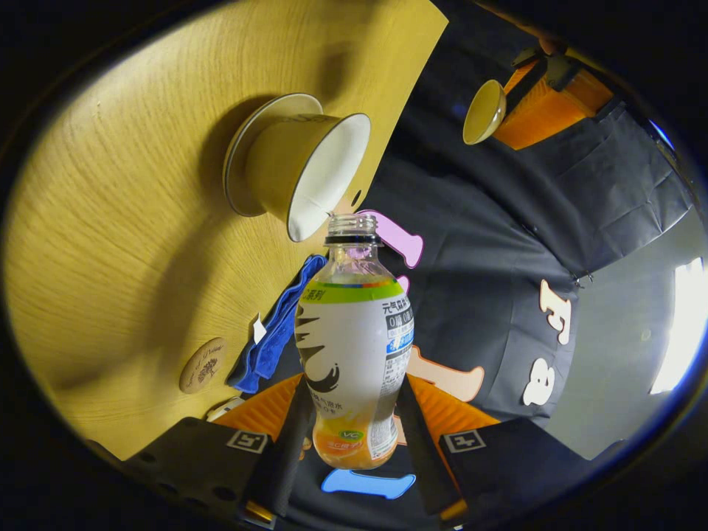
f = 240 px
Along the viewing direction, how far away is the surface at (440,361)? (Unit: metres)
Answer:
The camera is 0.708 m from the surface at (440,361).
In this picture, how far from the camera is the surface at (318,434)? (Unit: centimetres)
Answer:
I'd estimate 11.3 cm.
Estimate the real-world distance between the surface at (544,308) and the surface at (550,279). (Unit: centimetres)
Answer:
It comes to 20.2 cm.
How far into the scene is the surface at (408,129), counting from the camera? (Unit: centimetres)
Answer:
About 74.3 cm from the camera.
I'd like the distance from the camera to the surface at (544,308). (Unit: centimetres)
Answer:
Depth: 90.0 cm.
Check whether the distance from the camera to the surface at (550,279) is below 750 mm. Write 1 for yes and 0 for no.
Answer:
0
